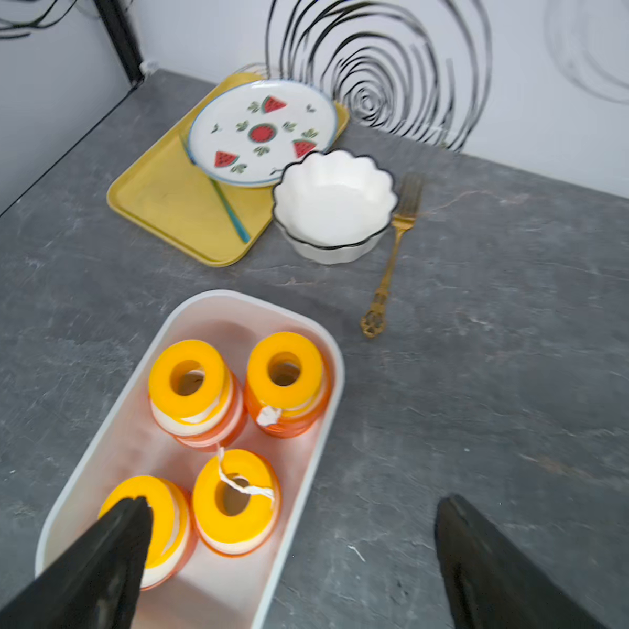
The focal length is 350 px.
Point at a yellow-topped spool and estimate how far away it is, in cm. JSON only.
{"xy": [237, 518], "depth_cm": 25.1}
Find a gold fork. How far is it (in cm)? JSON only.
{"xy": [373, 322], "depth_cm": 36.5}
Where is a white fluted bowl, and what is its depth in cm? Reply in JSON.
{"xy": [335, 199], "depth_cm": 43.6}
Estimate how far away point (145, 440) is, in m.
0.322
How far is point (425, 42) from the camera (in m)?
0.427
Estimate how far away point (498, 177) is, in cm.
44.4
